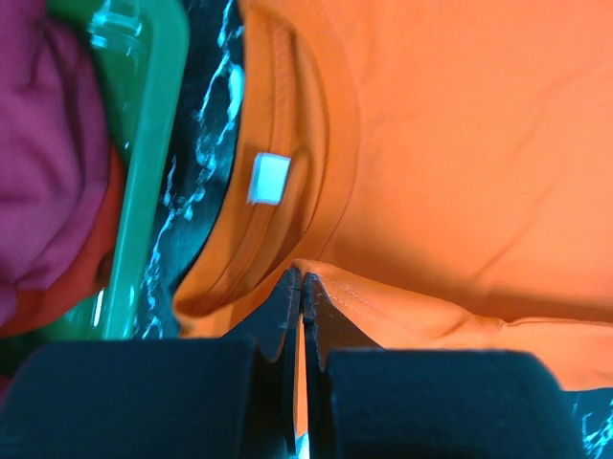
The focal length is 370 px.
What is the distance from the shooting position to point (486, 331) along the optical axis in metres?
0.312

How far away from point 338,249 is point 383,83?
106 millimetres

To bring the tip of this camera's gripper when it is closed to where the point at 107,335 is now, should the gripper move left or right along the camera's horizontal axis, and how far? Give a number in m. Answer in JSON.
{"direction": "left", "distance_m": 0.082}

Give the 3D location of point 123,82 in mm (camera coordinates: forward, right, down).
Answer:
(175, -88, -71)

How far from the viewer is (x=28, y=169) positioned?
0.480ft

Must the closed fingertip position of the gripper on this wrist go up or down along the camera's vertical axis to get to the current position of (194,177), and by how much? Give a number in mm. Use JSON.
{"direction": "up", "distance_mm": 50}

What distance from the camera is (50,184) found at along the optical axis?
0.490 ft

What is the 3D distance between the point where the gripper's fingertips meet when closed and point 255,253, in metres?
0.079

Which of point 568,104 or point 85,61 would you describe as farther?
point 568,104

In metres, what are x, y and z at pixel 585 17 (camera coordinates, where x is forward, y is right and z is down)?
(0.256, 0.192, -0.149)

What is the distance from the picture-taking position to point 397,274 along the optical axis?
270 mm

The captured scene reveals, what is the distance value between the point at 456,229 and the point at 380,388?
0.264m

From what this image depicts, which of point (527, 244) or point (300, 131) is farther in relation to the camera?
point (527, 244)

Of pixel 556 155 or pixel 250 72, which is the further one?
pixel 556 155

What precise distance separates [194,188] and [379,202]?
0.383ft

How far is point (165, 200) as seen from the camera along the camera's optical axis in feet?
0.663

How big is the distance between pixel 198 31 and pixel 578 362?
17.85 inches

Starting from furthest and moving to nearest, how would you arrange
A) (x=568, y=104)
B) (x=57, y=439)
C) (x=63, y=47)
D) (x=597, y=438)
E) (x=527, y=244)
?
1. (x=597, y=438)
2. (x=527, y=244)
3. (x=568, y=104)
4. (x=63, y=47)
5. (x=57, y=439)

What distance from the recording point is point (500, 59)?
24.4 cm

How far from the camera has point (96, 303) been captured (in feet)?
0.659

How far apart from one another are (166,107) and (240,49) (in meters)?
0.078

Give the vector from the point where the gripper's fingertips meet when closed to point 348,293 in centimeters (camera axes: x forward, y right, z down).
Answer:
(9.4, 2.8, 2.0)

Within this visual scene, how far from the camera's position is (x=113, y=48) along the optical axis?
0.170 m

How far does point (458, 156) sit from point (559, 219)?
4.97 inches

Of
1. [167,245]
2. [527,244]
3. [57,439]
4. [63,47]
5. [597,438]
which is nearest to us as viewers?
[57,439]

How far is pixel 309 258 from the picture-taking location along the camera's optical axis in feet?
0.768

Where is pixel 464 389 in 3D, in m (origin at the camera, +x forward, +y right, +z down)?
(0.031, 0.013, 0.013)
